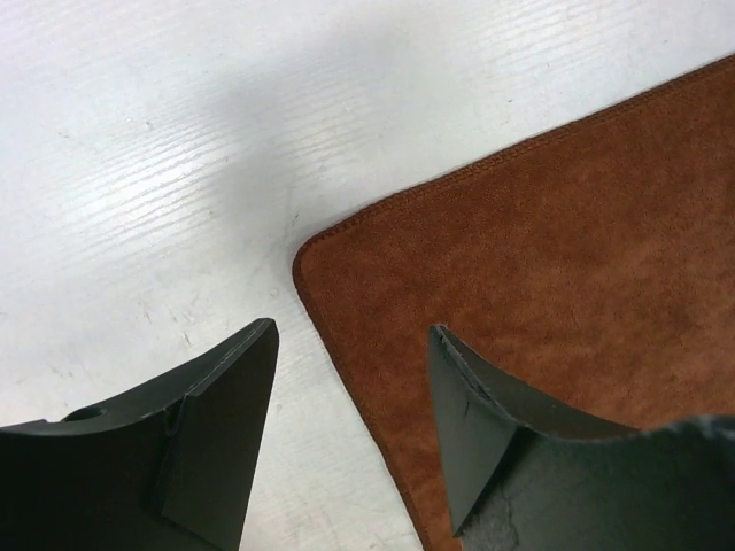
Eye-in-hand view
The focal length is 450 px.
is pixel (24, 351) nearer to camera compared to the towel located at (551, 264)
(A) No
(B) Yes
(B) Yes
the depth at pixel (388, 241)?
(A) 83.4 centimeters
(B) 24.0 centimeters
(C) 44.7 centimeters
(B) 24.0 centimeters
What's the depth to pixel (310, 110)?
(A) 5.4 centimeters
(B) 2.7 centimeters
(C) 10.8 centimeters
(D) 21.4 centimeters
(D) 21.4 centimeters
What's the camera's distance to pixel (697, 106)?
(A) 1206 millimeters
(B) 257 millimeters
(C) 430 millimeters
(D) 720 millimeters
(B) 257 millimeters
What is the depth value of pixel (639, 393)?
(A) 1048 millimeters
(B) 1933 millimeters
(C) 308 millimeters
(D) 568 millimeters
(C) 308 millimeters
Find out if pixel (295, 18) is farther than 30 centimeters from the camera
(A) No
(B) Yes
(A) No
